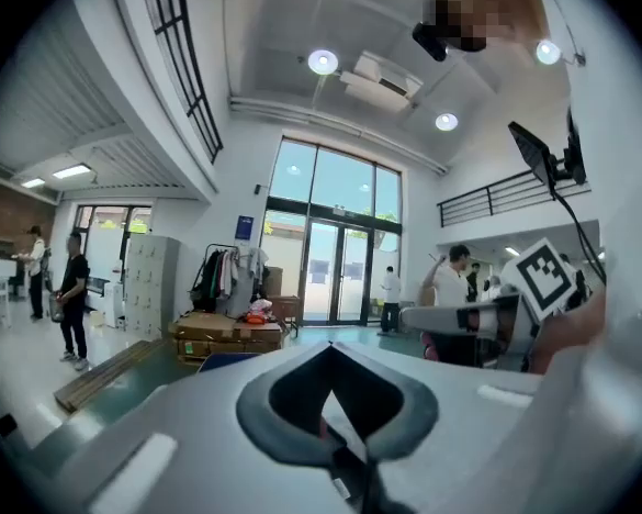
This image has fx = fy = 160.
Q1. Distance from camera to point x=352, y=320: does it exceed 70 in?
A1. Yes

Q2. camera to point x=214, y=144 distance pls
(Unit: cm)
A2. Approximately 255.5 cm.

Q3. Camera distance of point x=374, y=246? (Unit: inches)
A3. I'd estimate 150.6 in.

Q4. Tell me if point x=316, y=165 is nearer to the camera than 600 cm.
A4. Yes

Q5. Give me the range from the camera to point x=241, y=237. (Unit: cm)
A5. Depth: 286.1 cm.

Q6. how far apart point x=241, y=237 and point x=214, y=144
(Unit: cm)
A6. I'd say 195.5 cm.

